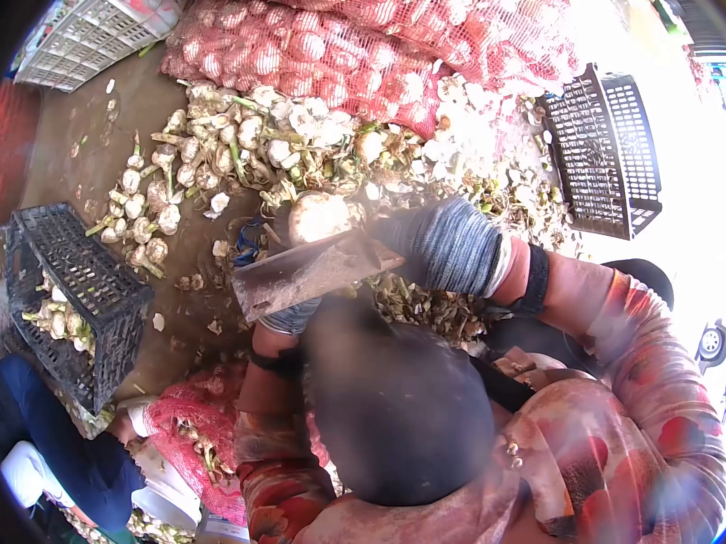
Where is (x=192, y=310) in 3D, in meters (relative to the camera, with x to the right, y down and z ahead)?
(-0.380, 0.084, 0.533)

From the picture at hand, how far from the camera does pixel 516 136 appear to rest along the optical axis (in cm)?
54.9

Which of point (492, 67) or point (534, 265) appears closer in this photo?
point (534, 265)

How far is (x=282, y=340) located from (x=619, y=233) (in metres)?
0.73

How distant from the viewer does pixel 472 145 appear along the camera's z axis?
49.1cm

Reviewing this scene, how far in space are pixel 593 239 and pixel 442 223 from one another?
2.722 ft

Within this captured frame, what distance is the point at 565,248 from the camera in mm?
623

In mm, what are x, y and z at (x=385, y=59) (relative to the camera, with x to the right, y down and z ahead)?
(30, -326, 335)

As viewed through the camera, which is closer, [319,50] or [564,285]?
[564,285]

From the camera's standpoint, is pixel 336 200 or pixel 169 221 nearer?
pixel 336 200

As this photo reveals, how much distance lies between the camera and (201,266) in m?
0.52

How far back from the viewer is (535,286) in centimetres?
22.2

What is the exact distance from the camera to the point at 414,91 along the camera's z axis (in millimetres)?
374

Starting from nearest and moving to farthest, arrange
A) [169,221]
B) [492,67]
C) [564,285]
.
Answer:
[564,285] → [492,67] → [169,221]

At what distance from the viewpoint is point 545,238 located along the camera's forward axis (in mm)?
594

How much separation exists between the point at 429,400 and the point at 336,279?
0.448ft

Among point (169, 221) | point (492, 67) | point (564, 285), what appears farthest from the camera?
point (169, 221)

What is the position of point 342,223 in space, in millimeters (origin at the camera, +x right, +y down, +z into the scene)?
(-20, -48, 274)

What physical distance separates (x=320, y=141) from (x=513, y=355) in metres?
0.44

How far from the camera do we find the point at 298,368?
0.29 metres

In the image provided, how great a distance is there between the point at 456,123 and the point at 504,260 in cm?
35.8

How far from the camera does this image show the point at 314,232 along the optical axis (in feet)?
0.87

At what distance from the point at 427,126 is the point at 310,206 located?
0.33 metres
